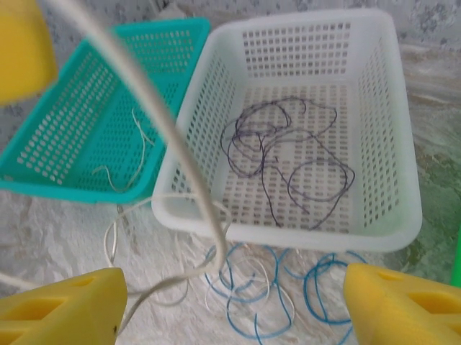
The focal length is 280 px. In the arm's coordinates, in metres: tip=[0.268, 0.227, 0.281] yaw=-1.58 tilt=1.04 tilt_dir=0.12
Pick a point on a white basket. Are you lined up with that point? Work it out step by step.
White basket: at (333, 57)
Going straight down, the gripper lands at: (287, 333)
Gap right in the picture ≈ 0.124 m
Gap up in the picture ≈ 0.372 m
Picture right, in the arm's axes = (cos(yaw), sin(yaw)) = (cos(-1.58), sin(-1.58)) = (-0.009, -1.000)
Picture up, in the arm's axes = (-sin(yaw), cos(yaw)) = (1.000, -0.009)
Move = gap right × picture right + gap up × picture up = 0.124 × (-0.009, -1.000) + 0.372 × (1.000, -0.009) = (0.371, -0.127) m
Target = tip + move = (0.268, 0.227) + (0.371, -0.127) = (0.639, 0.100) m
Length of the move = √(0.371² + (-0.127)²) = 0.392 m
Lined up (within 0.02 m)? 0.392 ≥ 0.02, so no
